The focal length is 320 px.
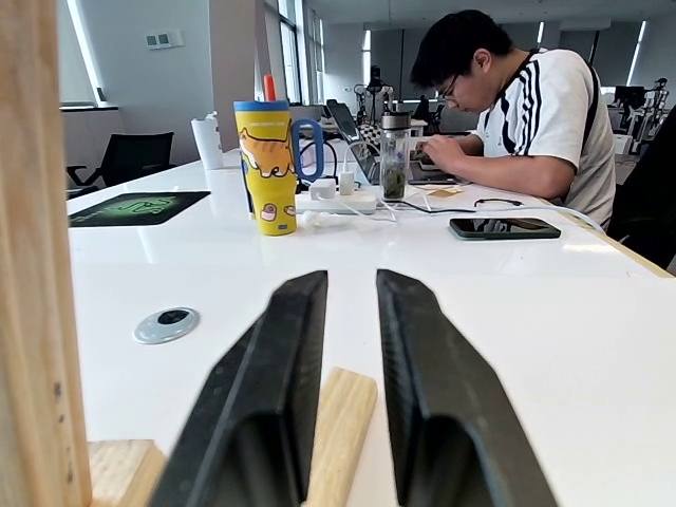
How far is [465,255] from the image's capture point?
0.458 m

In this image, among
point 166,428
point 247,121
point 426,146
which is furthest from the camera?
point 426,146

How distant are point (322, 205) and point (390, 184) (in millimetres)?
170

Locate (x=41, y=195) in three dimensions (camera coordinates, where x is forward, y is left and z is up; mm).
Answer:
(102, 96, 23)

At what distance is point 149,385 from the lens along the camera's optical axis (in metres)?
0.250

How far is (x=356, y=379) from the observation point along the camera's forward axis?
0.223 metres

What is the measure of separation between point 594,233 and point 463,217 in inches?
7.92

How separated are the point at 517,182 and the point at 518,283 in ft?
1.496

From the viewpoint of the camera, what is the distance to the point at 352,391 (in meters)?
0.216

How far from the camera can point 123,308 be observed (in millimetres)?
354

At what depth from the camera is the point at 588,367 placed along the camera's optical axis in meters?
0.259

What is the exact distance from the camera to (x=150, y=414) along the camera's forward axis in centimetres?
22.3

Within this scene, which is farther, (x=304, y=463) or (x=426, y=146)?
(x=426, y=146)

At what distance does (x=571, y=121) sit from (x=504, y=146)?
18.6 centimetres

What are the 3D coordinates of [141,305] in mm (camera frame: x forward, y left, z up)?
(357, 226, -41)

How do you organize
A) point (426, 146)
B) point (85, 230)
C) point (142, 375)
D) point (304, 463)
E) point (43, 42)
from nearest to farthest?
point (304, 463)
point (43, 42)
point (142, 375)
point (85, 230)
point (426, 146)

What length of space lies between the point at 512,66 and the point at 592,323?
0.807 meters

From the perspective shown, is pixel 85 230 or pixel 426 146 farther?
pixel 426 146

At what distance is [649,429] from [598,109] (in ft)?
2.784

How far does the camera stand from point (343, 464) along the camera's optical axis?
175 millimetres

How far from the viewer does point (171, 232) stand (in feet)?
1.904

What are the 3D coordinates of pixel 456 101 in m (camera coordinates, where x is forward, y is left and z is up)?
(0.912, -0.318, 0.472)

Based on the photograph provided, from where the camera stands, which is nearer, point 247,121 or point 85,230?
point 247,121
